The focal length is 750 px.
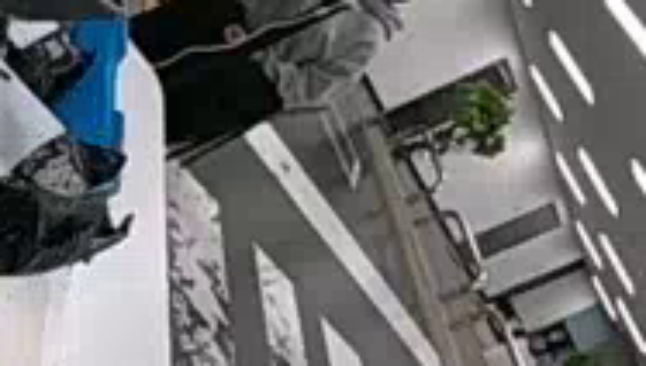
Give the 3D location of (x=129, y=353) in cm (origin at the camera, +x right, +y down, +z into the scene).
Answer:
(-16.1, 14.5, 64.4)

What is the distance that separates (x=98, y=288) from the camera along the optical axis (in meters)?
0.649

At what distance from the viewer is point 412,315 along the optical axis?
6.950 metres

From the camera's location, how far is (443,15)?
8.229 m

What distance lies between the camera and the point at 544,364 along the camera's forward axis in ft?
29.063

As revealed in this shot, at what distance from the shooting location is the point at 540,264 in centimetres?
873.8

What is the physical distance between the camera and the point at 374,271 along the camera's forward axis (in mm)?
6069

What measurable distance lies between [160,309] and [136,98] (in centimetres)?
29.7

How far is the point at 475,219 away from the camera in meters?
8.695

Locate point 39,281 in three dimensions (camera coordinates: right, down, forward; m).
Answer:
(-0.208, 0.074, 0.576)

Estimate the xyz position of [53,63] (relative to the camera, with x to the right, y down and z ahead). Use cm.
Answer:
(-21.8, -9.7, 64.4)

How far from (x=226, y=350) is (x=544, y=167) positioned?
6500mm

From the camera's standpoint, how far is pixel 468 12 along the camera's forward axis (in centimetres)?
821.3

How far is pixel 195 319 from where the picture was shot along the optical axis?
263.2cm

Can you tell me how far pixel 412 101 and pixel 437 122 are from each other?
36.1 cm
